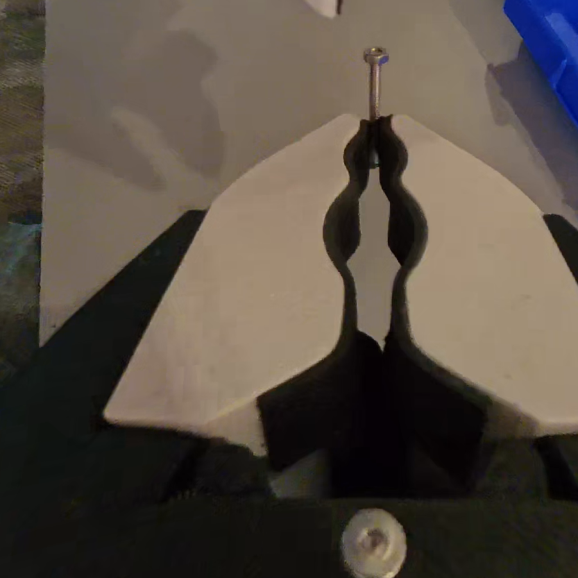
Which one's further back, pixel (211, 445) or the small silver screw at (375, 84)? Answer in JSON.
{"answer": "small silver screw at (375, 84)"}

Which one's further back, pixel (472, 249) or pixel (123, 521)? Answer in JSON.
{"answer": "pixel (472, 249)"}

Which one's further back, pixel (216, 420) or pixel (370, 219)? Answer in JSON.
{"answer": "pixel (370, 219)"}

